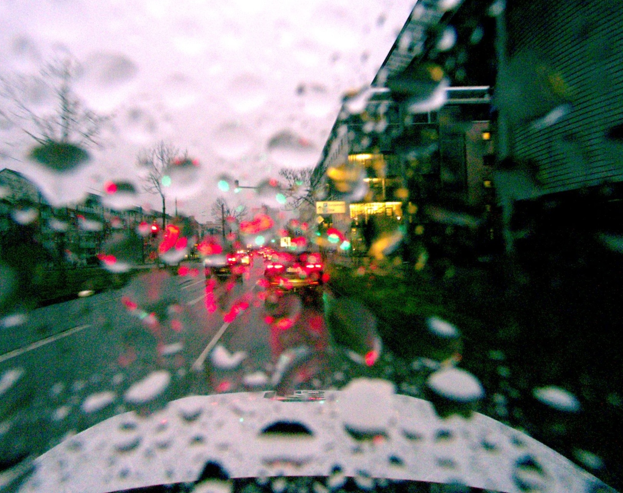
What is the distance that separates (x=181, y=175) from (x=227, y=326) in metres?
23.0

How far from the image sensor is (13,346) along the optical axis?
18.5 feet

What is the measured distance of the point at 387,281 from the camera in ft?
43.9

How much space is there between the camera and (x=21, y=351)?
5454mm

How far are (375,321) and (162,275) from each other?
17.4 meters

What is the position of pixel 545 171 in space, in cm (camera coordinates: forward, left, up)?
(2011, -1203, 380)

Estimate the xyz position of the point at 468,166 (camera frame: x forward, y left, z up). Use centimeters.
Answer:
(5504, -2236, 1133)

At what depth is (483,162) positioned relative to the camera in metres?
55.0

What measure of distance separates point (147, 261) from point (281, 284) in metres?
50.2

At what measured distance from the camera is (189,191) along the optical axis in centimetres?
2736

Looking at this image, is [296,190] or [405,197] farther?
[405,197]

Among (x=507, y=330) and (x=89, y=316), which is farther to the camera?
(x=89, y=316)

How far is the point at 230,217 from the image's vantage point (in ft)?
214

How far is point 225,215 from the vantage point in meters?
64.7

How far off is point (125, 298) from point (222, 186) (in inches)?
549

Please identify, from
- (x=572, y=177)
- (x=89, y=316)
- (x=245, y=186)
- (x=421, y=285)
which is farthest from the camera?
(x=245, y=186)

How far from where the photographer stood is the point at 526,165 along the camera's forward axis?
21.8m

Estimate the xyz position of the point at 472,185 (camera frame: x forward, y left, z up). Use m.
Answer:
(55.01, -22.79, 8.58)

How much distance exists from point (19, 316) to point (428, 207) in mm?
48368

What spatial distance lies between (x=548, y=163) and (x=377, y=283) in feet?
43.5

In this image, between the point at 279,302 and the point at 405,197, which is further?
the point at 405,197

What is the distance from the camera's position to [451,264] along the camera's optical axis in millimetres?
24216

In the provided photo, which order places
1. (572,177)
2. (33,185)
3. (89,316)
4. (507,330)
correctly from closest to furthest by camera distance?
(507,330) < (89,316) < (572,177) < (33,185)
